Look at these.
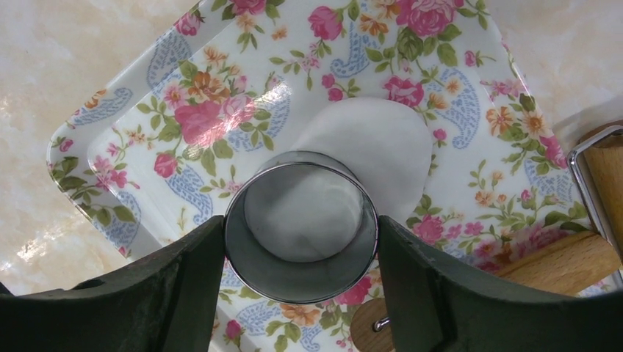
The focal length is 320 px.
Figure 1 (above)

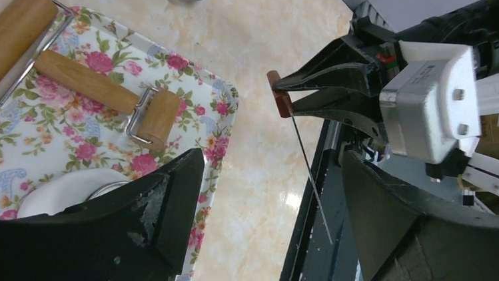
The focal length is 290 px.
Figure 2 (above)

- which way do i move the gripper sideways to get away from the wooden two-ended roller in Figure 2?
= right
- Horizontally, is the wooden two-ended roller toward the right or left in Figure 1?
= right
